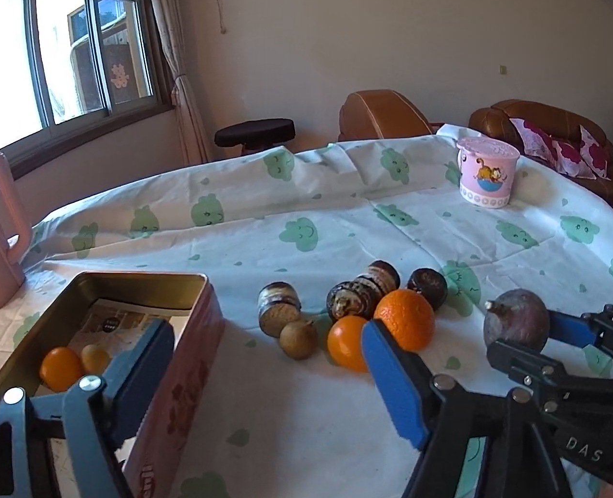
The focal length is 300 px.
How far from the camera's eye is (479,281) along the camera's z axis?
0.799ft

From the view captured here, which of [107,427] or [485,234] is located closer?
[107,427]

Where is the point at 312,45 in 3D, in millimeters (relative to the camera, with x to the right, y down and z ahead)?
(103, -1625, 1962)

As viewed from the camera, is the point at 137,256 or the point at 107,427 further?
the point at 137,256

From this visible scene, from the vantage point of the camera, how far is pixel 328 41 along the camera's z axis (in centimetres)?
194.0

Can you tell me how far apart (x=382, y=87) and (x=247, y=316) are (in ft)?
8.020

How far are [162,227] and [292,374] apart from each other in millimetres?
282

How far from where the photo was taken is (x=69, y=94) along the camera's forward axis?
3.414ft

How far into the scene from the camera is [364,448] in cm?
13.9

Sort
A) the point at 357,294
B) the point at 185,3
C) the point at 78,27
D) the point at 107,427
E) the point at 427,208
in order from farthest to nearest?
1. the point at 185,3
2. the point at 78,27
3. the point at 427,208
4. the point at 357,294
5. the point at 107,427

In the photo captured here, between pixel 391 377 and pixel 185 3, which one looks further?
pixel 185 3

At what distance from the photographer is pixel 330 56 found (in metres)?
2.008

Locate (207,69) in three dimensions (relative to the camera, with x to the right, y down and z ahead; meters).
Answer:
(-0.794, -1.532, 2.064)

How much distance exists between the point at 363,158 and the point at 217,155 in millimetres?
2134

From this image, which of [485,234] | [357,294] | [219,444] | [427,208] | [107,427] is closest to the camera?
[107,427]

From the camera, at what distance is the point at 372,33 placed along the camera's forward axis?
188.0cm

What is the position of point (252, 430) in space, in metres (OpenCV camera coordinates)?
(-0.029, 0.110, 0.152)

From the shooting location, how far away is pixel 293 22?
185.9 centimetres

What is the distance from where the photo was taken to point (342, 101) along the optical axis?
7.261ft

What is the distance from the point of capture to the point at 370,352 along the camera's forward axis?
0.109 meters

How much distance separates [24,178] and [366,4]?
2.573 metres

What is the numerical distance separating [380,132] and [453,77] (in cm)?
159.2

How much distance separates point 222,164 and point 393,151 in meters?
0.264
